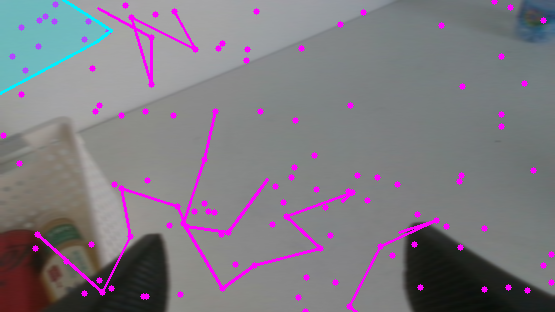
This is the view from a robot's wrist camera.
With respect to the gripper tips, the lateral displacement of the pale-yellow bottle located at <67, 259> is 21.6cm left.
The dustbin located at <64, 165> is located 42.3cm from the end effector's fingertips.
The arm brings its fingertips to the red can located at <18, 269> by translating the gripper 27.3cm left, 18.4cm down and 24.1cm forward.
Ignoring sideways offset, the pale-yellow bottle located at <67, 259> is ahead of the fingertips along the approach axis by 23.6cm.
